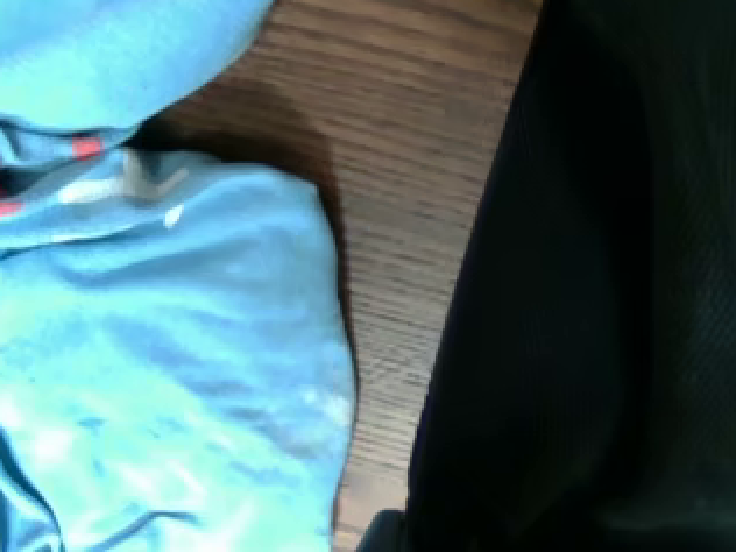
Can you estimate how far the surface at (257, 432) is from the surface at (59, 192)?
A. 5 centimetres
B. 9 centimetres
B.
The surface at (357, 31) and the surface at (425, 373): distance?
A. 4 centimetres
B. 6 centimetres
C. 10 centimetres
C.
How far apart, point to point, are the surface at (434, 224) and the surface at (173, 54)?
A. 8 centimetres
B. 4 centimetres
A.
